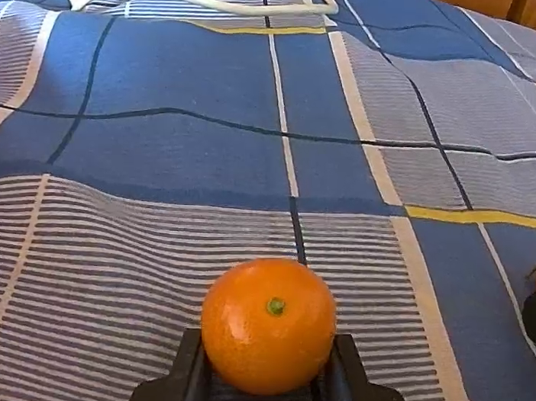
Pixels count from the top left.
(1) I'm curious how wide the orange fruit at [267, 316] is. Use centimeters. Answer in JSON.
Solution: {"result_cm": 3.1}
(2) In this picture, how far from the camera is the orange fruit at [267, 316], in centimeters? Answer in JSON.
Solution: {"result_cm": 9.9}
